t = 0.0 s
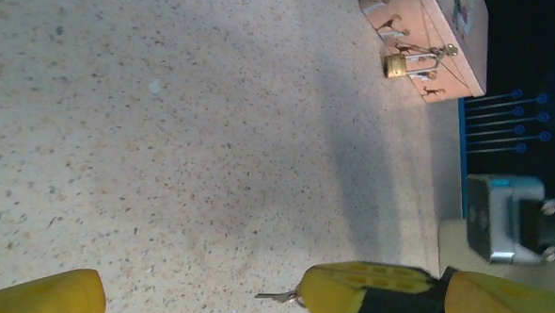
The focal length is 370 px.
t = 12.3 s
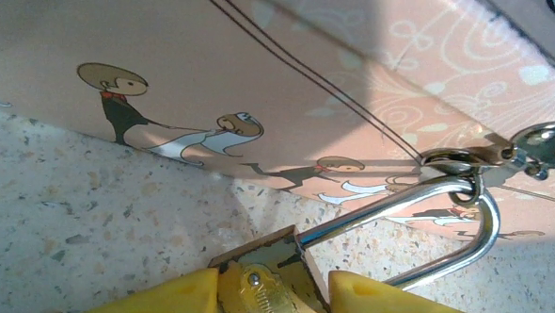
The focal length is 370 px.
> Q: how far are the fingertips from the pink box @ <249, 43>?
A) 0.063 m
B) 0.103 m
A)
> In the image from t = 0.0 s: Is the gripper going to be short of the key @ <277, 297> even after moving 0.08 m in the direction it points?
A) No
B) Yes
B)
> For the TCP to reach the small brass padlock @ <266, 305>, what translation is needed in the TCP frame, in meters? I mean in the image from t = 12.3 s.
0.002 m left / 0.005 m down / 0.001 m back
